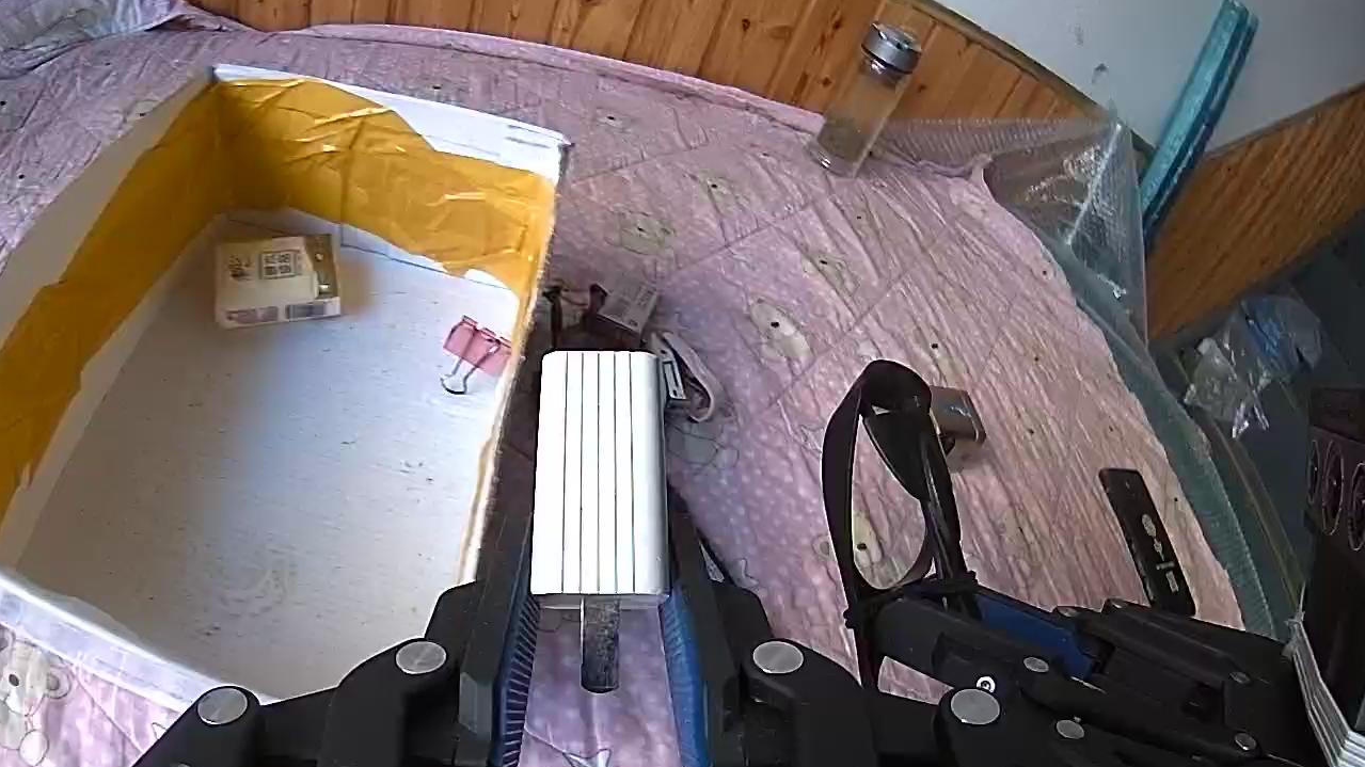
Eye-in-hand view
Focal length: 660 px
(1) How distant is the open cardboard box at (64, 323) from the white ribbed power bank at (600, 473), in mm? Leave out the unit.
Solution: 296
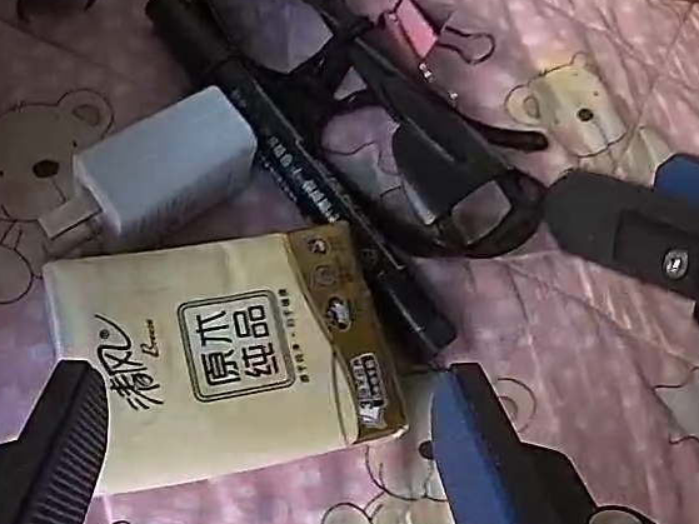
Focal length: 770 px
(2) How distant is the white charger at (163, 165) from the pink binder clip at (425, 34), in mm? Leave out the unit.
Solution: 108
